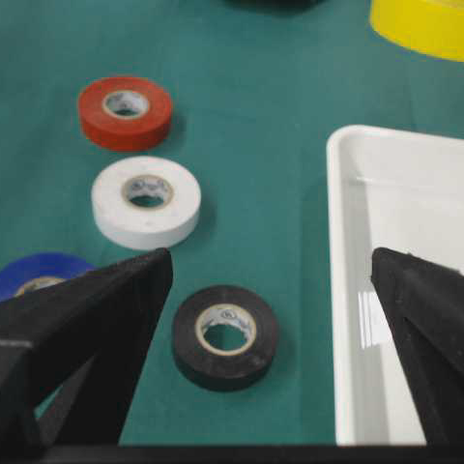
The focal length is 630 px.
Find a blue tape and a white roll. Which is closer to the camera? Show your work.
Blue tape: pixel (2, 287), depth ≈ 37.2 cm
White roll: pixel (146, 197), depth ≈ 46.0 cm
Compare the depths: 37.2 < 46.0
Closer to the camera: blue tape
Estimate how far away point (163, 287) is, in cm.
15.1
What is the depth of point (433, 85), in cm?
62.8
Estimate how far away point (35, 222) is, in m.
0.428
